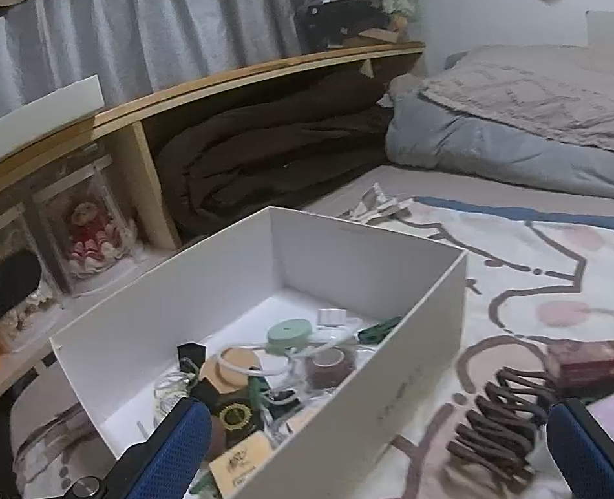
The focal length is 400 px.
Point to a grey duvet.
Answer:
(477, 143)

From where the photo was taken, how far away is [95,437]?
34.3cm

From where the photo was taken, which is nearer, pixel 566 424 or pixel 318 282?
pixel 566 424

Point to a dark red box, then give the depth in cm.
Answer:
(597, 359), 24.4 cm

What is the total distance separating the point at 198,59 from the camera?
983 millimetres

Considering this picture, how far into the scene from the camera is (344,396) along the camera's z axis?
21.8 cm

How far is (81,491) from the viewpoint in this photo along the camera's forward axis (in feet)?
0.213

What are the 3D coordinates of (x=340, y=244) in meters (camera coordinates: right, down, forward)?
(0.037, -0.006, 0.432)

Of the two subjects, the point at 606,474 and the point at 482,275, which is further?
the point at 482,275

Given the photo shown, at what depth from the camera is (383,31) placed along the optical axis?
107.2cm

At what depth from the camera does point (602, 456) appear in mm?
61

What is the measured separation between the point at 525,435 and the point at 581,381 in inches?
3.05

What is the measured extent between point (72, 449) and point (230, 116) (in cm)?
57.5

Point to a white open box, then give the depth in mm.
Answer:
(396, 352), 257 mm

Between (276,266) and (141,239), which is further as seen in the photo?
(141,239)

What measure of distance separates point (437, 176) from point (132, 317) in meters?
0.718

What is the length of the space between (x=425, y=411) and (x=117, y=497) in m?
0.292

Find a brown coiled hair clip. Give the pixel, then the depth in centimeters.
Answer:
(500, 421), 23.7 centimeters

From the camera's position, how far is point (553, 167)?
690 millimetres

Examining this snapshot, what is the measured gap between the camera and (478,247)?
1.726 ft

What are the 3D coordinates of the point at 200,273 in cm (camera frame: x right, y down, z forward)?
(-12.0, 2.5, 43.9)
